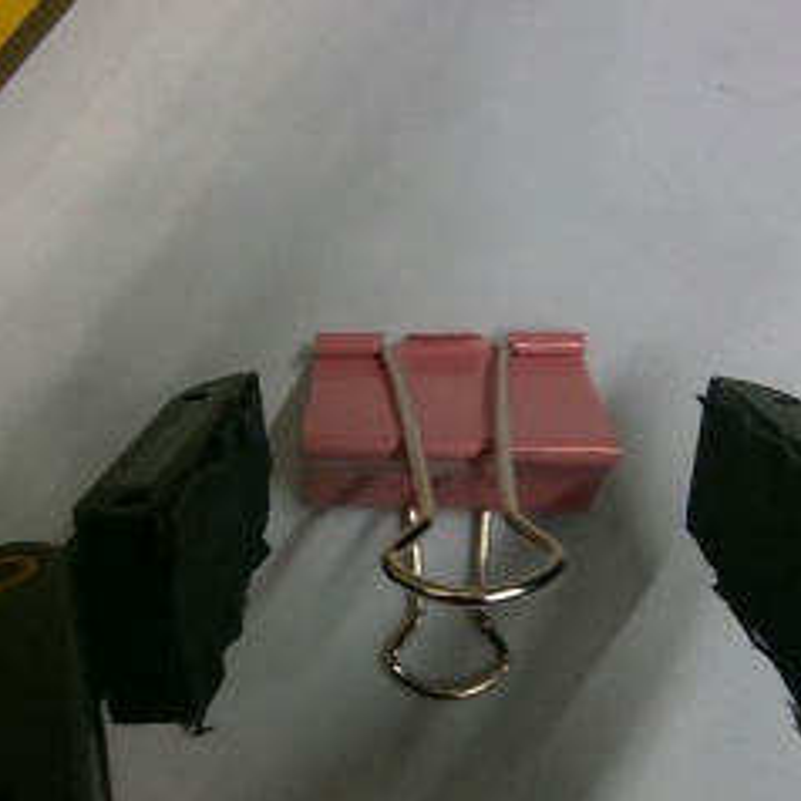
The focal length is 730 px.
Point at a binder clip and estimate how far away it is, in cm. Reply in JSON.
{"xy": [456, 422], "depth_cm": 9.8}
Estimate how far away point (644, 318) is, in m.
0.120
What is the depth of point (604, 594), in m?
0.112
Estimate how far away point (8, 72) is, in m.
0.126
